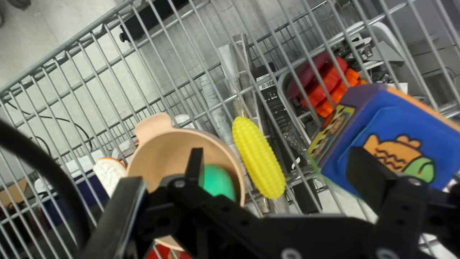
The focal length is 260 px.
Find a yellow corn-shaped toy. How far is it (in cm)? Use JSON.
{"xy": [254, 148], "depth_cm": 26.2}
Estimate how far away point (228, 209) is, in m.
0.091
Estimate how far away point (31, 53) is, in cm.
113.3
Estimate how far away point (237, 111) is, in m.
0.841
